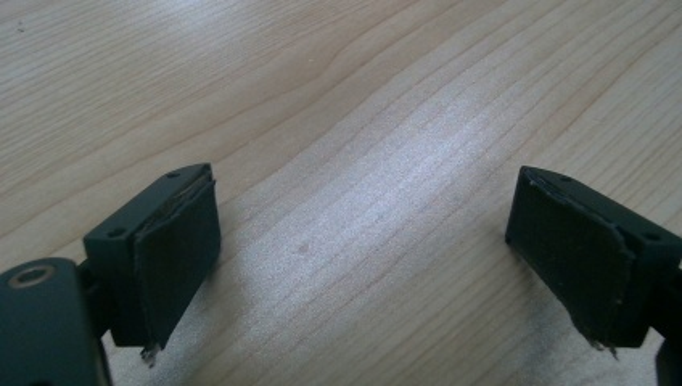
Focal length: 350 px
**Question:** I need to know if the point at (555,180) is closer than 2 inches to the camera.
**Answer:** no

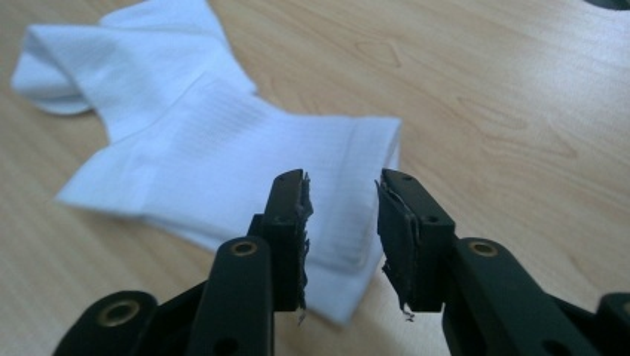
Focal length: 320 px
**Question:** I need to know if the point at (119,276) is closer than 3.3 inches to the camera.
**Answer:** no

